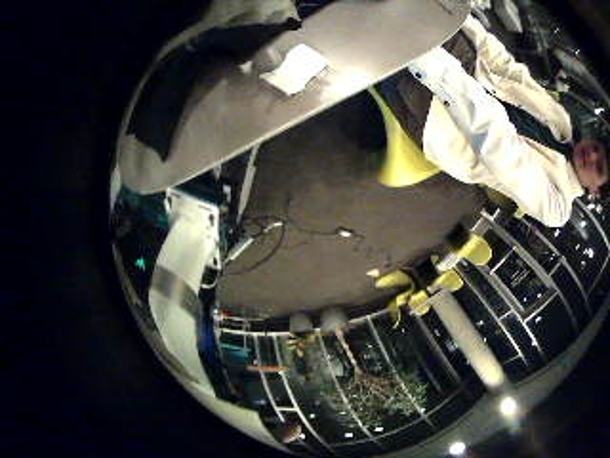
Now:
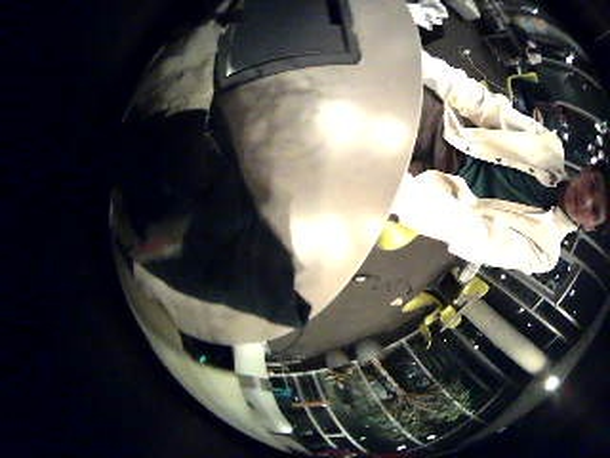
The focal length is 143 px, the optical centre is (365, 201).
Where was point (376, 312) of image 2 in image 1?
[350, 278]
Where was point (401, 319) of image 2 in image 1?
[371, 294]
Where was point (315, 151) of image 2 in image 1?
out of view
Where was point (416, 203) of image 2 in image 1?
[460, 75]
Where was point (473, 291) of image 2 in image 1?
[447, 282]
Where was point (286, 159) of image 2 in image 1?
out of view
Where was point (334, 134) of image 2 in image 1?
out of view
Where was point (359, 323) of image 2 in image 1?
[331, 287]
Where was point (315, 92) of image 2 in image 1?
out of view
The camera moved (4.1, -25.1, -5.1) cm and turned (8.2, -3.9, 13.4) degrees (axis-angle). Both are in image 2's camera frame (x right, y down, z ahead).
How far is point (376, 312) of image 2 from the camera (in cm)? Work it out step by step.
In image 1: (350, 278)
Lens distortion: too large to triangulate
Estimated depth ≈ 173.6 cm
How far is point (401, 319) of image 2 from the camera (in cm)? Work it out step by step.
In image 1: (371, 294)
Lens distortion: too large to triangulate
Estimated depth ≈ 230.1 cm
